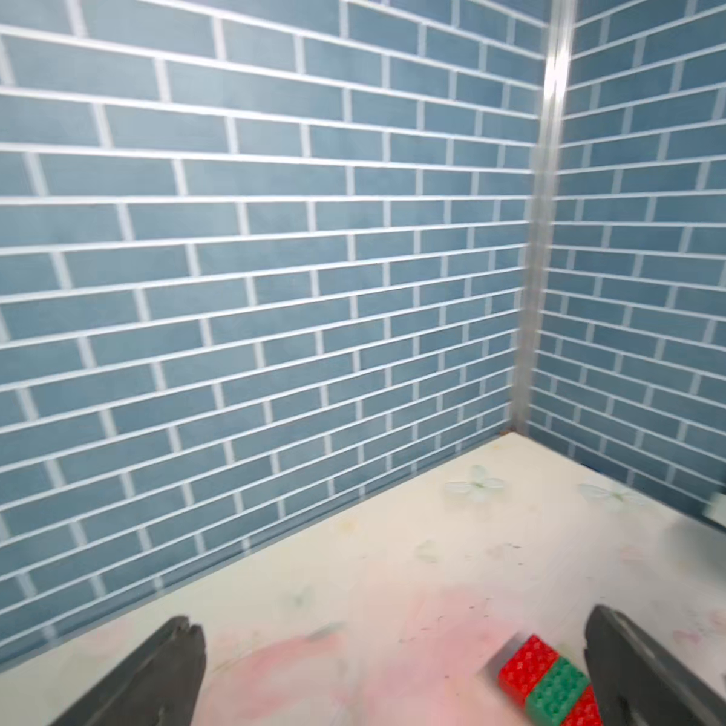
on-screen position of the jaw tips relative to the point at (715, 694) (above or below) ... above
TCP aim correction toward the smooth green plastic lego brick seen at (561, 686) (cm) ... right: 16 and down: 33
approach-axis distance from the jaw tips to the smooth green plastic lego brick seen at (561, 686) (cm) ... 16
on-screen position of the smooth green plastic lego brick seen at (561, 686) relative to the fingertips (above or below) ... below
